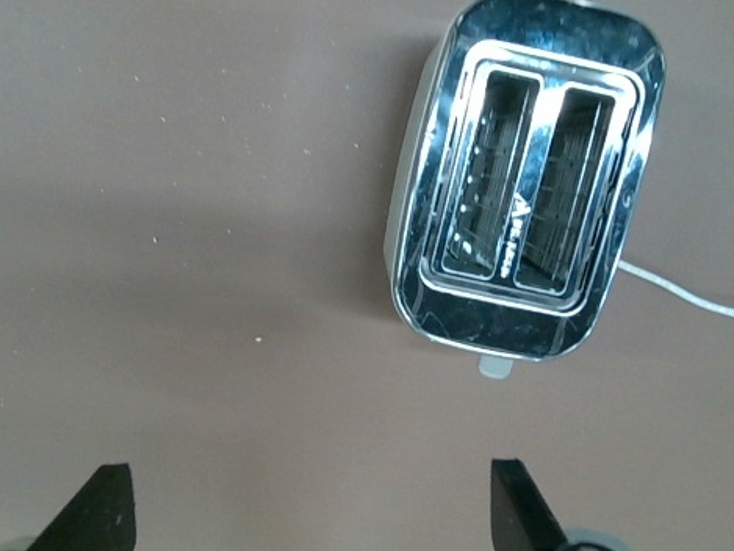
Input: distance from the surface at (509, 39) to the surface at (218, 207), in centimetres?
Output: 32.3
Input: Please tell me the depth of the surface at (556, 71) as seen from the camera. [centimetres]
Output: 39.1
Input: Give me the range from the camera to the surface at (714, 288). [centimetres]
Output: 60.5
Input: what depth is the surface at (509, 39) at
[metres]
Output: 0.386
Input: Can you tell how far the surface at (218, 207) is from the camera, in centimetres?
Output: 58.7
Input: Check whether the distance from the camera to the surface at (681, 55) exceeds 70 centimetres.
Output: nope
